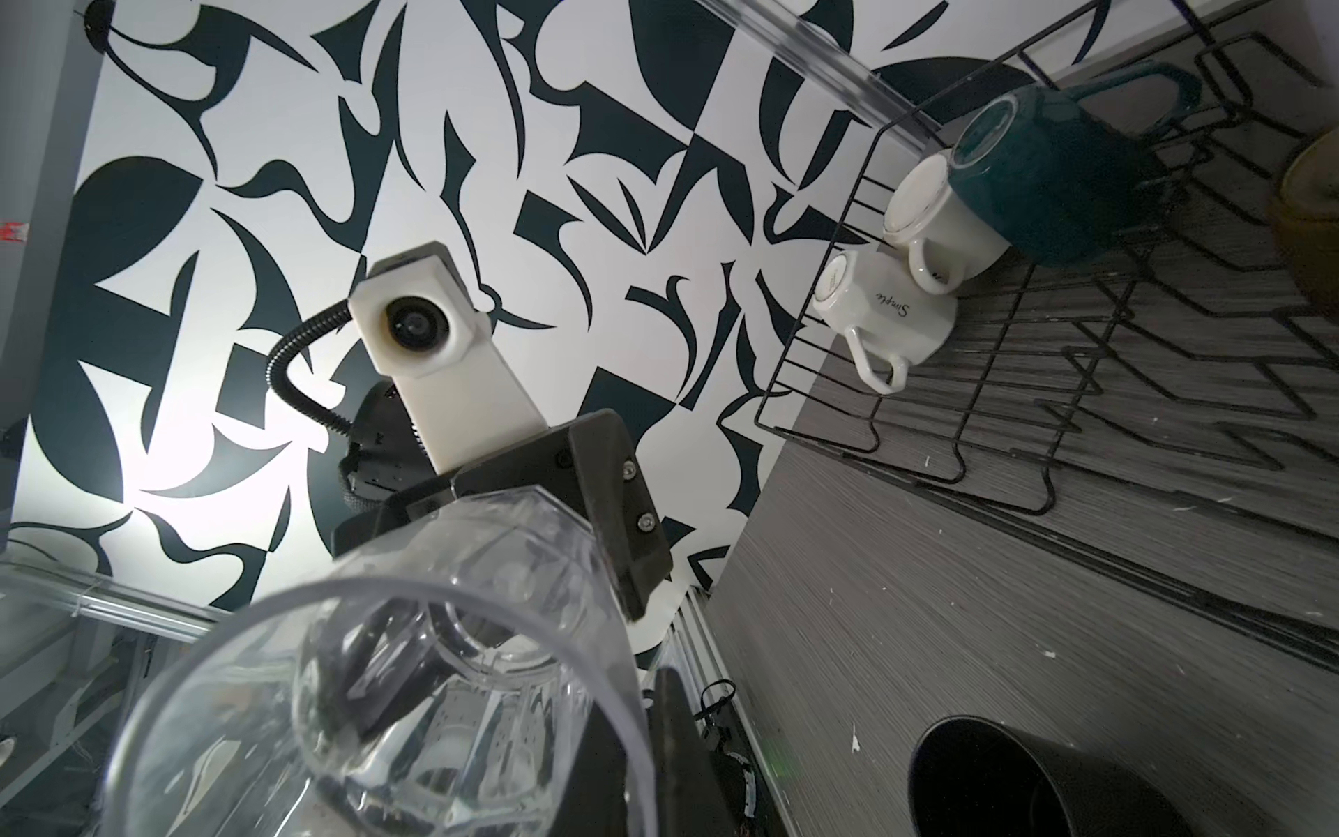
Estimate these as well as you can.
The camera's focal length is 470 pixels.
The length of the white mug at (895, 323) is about 12.2 centimeters.
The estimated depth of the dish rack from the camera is 31.1 centimeters.
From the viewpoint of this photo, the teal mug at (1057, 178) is 30.4 centimeters away.
